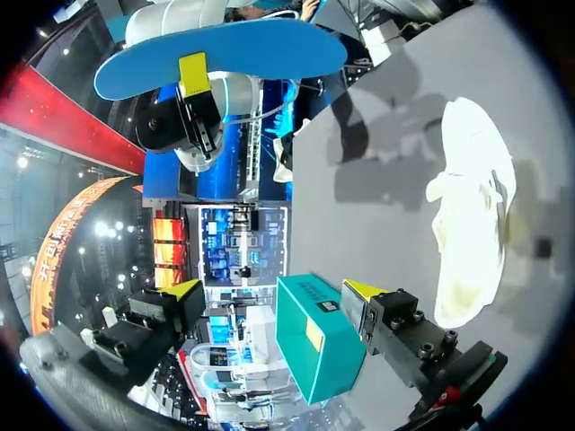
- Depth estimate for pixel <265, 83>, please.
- 227.1 cm from the camera.
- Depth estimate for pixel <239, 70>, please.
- 14.5 cm from the camera.
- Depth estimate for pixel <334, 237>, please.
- 56.1 cm from the camera.
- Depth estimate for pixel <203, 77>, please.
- 11.8 cm from the camera.
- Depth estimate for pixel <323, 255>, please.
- 62.4 cm from the camera.
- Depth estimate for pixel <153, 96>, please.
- 417.2 cm from the camera.
